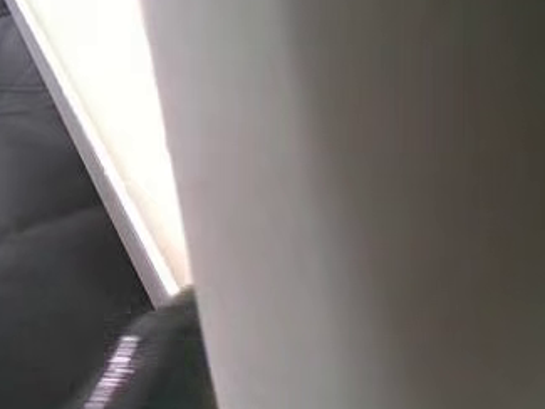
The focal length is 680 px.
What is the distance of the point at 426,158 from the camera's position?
49 millimetres

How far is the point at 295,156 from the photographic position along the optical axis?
0.172 ft

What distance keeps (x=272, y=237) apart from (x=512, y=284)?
0.066 feet

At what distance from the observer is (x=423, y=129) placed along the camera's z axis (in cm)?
4.8

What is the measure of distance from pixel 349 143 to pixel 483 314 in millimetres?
17

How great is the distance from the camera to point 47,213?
27.6cm

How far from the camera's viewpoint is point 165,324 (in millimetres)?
70

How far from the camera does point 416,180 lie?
0.049 metres

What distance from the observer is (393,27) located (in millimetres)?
45

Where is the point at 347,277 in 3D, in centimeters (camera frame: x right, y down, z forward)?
(0.6, 0.6, 5.5)

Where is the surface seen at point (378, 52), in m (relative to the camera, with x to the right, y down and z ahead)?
(0.007, -0.010, 0.046)

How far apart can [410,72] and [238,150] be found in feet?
0.050

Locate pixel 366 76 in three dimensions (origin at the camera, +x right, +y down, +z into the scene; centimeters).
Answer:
(0.7, -0.9, 4.7)

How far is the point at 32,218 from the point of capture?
27.4 cm

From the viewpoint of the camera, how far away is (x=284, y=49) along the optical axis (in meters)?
0.045
